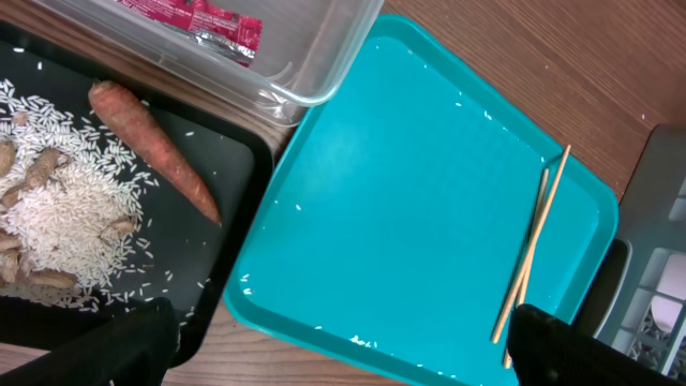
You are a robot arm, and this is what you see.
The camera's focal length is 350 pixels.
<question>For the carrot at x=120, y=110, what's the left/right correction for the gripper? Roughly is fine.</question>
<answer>left: 151 millimetres</answer>
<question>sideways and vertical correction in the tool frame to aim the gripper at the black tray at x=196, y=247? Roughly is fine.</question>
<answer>left: 121 millimetres; down: 91 millimetres</answer>
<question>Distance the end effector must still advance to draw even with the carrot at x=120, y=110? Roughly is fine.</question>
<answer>162 millimetres</answer>
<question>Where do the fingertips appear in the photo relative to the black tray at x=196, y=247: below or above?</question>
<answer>below</answer>
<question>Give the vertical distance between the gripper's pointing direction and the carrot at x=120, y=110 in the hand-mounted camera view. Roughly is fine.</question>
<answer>up: 20 millimetres</answer>
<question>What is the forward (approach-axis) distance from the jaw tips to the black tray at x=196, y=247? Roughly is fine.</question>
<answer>165 millimetres</answer>
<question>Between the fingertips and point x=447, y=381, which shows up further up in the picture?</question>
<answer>the fingertips</answer>
